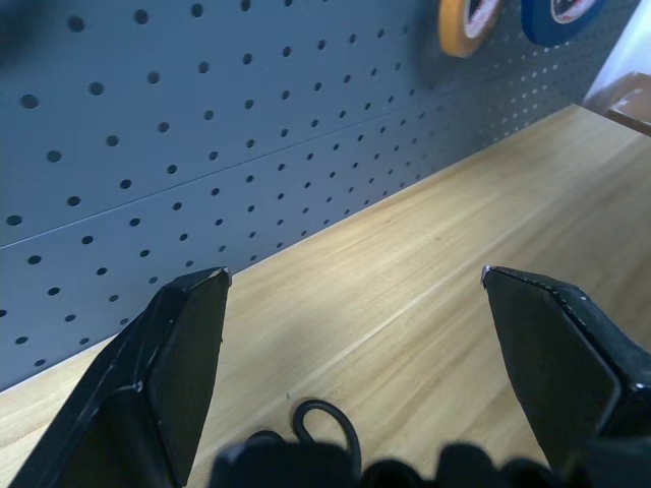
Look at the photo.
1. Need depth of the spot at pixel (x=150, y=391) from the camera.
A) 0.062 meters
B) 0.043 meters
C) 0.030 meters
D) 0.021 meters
A
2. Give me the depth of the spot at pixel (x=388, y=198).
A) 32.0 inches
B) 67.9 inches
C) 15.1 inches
C
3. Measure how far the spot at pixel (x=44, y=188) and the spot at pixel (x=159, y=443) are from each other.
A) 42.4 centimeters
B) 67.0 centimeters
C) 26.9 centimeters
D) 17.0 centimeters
D
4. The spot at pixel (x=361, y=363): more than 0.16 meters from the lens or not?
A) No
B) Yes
B
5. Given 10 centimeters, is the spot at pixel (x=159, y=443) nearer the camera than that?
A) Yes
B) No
A
